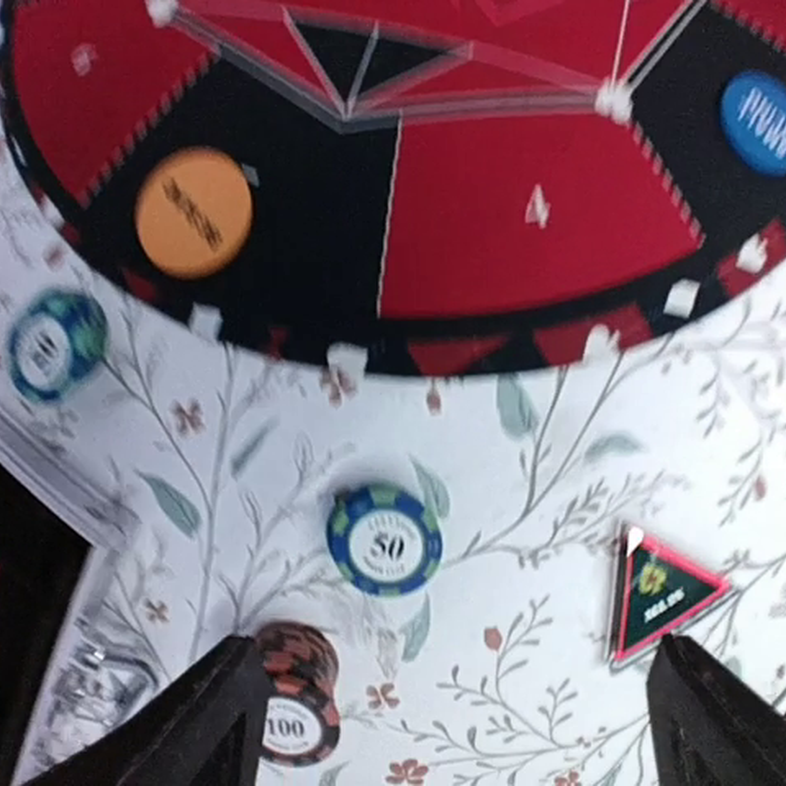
<question>how far away is the blue round button near (763, 118) from the camera in this shot
Report lengths in centimeters. Leave out the unit.</question>
<answer>20.9</answer>
<question>Please state the horizontal and vertical adjustment that aligns the gripper's axis with the blue round button near (763, 118). Report lengths in centimeters.</question>
<answer>right by 14.0; up by 10.7</answer>
